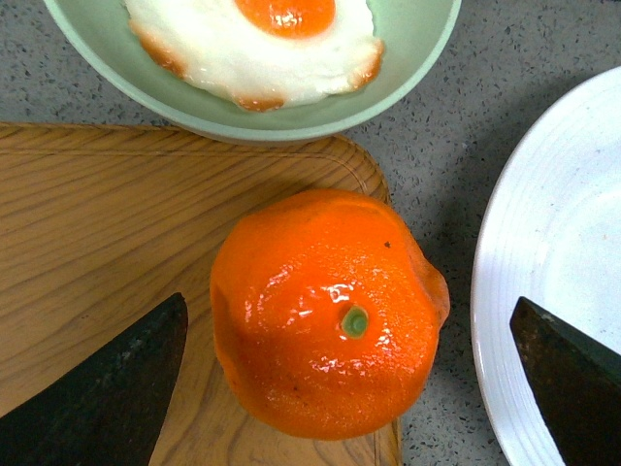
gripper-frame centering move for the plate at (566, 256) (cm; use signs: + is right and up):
(11.2, -3.2)
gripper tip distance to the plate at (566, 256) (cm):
13.9
